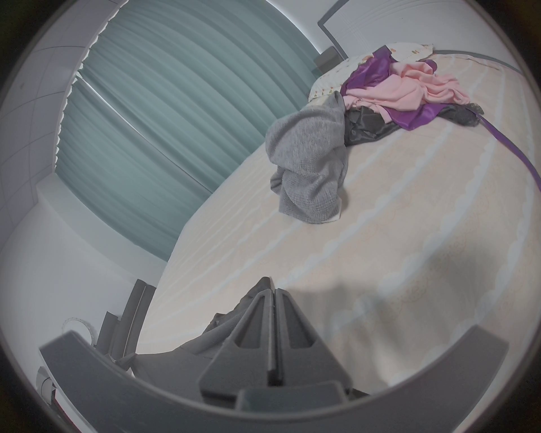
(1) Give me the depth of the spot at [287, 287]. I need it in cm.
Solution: Depth: 18 cm.
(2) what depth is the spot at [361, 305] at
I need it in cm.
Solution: Somewhere near 11 cm.
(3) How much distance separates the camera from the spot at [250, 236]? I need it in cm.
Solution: It's about 32 cm away.
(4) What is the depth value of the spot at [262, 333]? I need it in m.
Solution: Somewhere near 0.05 m.
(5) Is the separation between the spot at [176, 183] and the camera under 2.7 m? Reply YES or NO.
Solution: YES
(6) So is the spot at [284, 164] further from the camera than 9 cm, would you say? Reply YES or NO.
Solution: YES
